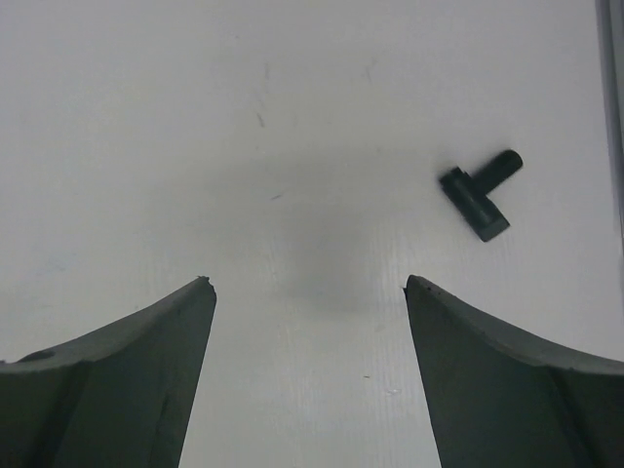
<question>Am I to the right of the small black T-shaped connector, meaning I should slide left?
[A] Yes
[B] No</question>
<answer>[B]</answer>
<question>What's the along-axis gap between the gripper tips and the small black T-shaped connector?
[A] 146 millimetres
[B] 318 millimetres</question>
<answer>[A]</answer>
